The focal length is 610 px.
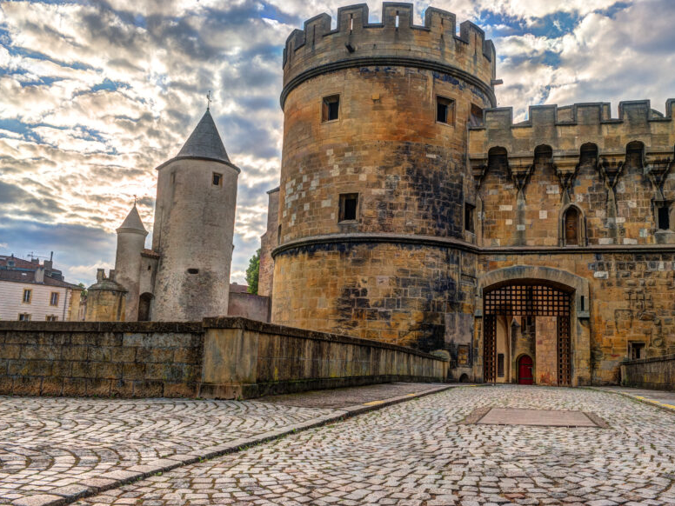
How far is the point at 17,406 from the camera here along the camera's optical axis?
656cm

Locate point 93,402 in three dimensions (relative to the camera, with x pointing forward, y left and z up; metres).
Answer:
(7.10, 2.75, -1.69)

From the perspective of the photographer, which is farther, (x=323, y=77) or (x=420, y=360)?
(x=323, y=77)

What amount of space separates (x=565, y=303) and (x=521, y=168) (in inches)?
185

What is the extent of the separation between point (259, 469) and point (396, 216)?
1499cm

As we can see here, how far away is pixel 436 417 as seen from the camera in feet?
22.8

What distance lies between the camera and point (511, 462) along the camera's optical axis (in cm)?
427

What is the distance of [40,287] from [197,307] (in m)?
30.8

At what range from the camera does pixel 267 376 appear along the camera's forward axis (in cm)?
808

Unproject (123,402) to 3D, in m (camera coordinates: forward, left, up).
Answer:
(7.07, 2.41, -1.69)

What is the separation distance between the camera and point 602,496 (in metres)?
3.34

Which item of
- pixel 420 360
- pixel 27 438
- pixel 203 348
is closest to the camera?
pixel 27 438

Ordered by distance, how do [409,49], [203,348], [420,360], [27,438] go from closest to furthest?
1. [27,438]
2. [203,348]
3. [420,360]
4. [409,49]

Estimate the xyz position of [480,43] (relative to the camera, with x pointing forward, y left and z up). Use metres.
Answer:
(20.73, -4.87, 7.14)

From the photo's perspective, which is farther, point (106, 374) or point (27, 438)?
point (106, 374)

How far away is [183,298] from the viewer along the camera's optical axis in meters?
28.8

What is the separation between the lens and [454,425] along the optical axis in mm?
6239

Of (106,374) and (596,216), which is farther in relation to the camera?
(596,216)

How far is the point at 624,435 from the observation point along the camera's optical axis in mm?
5596

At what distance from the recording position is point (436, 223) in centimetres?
1869

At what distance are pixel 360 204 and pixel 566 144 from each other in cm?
694

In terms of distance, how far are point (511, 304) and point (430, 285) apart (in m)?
3.39

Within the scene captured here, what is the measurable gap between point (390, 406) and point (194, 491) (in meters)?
5.09
